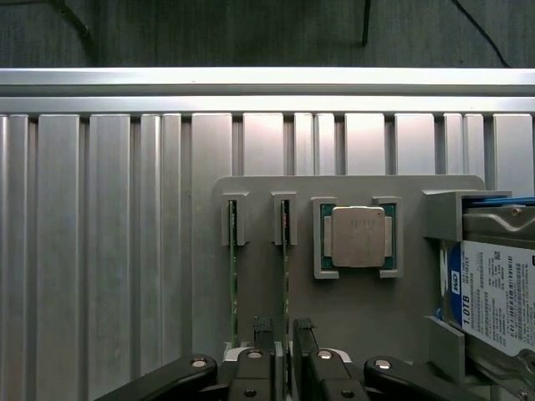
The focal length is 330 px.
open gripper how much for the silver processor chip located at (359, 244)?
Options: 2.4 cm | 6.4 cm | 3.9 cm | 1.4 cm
3.9 cm
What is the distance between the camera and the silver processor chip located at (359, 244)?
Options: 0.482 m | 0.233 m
0.233 m
